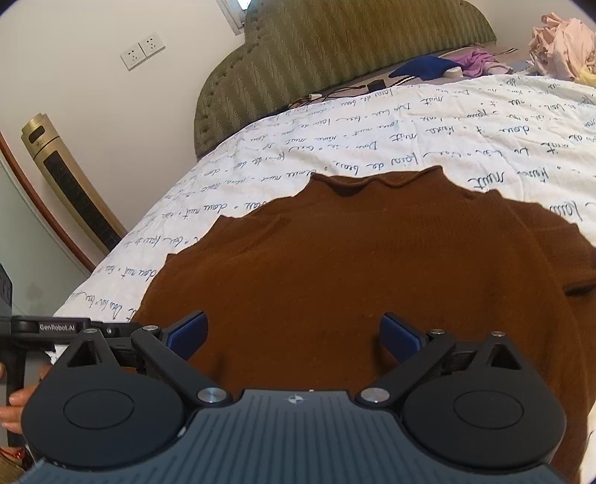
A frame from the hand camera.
Prompt: What is the Euclidean distance between the gold tower fan at (63, 178) and pixel (221, 250)? (Unit: meters)
Response: 0.841 metres.

Prompt: how far away is the sweater at (354, 268) from the camera in this shot
(Unit: meters)
Response: 0.225 metres.

Prompt: Would you say the green padded headboard at (335, 51) lies more than 0.5 metres from where the camera is? Return a boolean.
Response: True

Prompt: Can you tell how far the gold tower fan at (63, 178) is from the camera? (Unit: meters)
Response: 0.691 metres.

Prompt: Tell me how far into the scene pixel (387, 71) sits, measured from the camera. (Unit: meters)
Response: 1.063 metres.

Prompt: closer one? pixel (459, 273) / pixel (110, 80)
Response: Pixel (459, 273).

Prompt: i need the depth for pixel (203, 90)
(Unit: meters)
Response: 0.917 metres.

Prompt: Pixel (339, 44) is how far from the camera? (Unit: meters)
Response: 0.974 metres.

